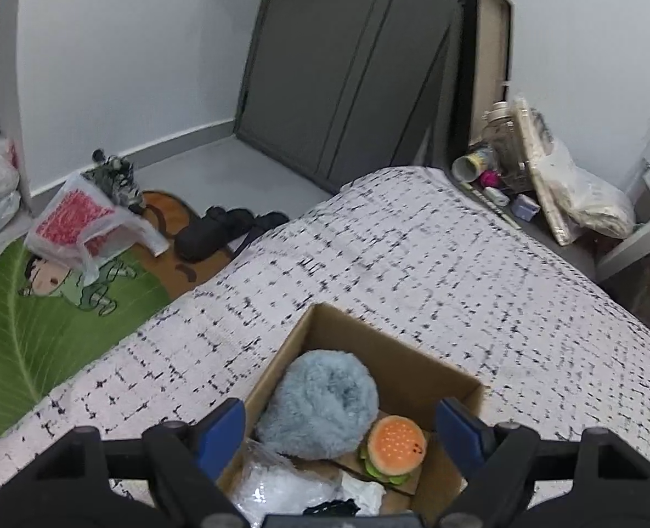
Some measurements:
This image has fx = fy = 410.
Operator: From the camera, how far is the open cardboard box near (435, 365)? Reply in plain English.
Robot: It's about 305 mm away.
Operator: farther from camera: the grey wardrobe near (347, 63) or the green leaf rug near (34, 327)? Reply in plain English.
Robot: The grey wardrobe is more distant.
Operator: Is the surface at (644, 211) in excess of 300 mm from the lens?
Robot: yes
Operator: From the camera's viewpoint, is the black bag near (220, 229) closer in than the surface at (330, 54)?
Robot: yes
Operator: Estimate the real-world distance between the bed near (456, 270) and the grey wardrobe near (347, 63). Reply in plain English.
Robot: Best guess: 998 mm.
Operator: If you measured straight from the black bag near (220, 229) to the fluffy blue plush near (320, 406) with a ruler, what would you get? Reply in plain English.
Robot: The distance is about 909 mm.
